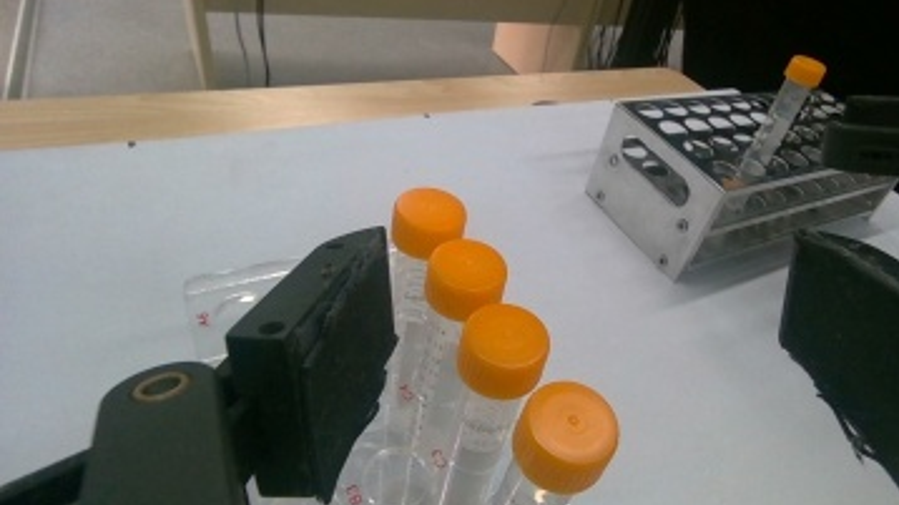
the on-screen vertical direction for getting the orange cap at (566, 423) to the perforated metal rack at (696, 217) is up
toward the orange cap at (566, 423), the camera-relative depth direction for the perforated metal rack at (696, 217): closer
